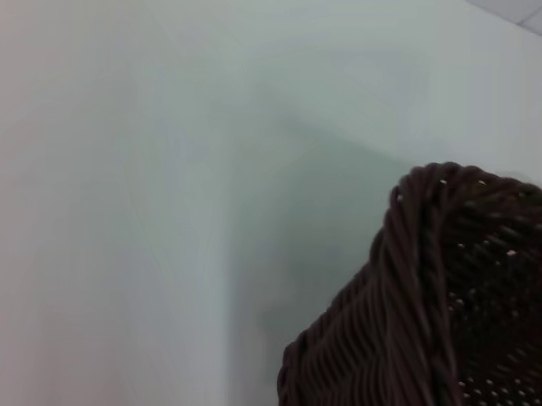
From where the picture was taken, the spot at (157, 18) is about 0.351 meters away.
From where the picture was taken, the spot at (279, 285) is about 0.327 meters away.
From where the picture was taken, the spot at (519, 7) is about 0.528 meters away.
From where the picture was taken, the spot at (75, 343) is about 0.263 meters away.
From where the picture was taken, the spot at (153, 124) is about 0.323 meters away.
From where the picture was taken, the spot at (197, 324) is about 0.296 meters away.
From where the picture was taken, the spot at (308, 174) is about 0.365 meters away.
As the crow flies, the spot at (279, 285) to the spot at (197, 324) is 0.051 meters.
